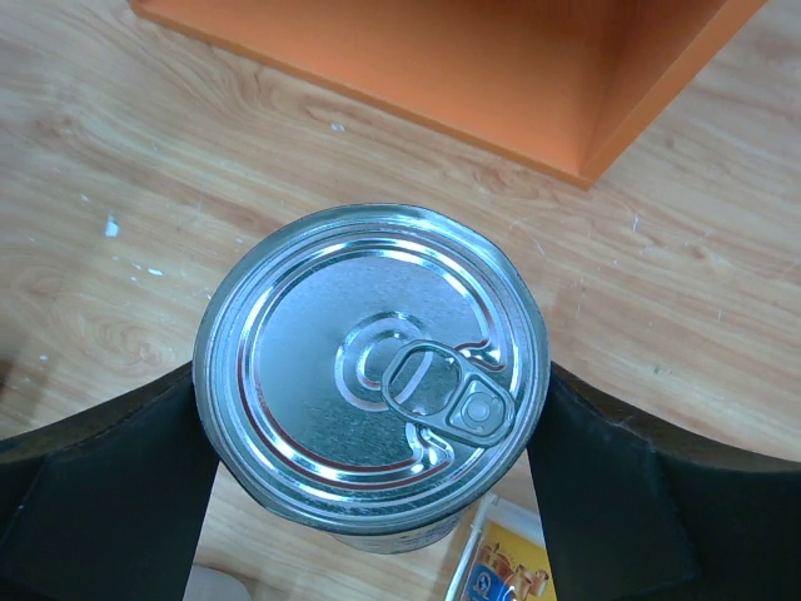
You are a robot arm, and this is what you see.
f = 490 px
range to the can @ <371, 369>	111 mm.
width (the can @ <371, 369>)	79 mm.
